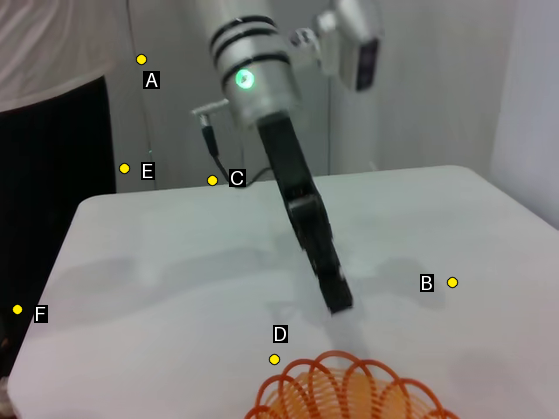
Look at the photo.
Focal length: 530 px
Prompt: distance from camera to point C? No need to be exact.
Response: 2.4 m

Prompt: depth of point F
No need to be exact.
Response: 1.4 m

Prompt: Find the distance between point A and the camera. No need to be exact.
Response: 2.1 m

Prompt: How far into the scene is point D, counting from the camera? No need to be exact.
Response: 0.5 m

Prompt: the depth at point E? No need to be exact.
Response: 2.1 m

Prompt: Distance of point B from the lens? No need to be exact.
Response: 0.6 m

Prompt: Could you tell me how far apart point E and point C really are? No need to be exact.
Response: 0.4 m

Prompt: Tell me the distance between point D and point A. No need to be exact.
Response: 1.8 m

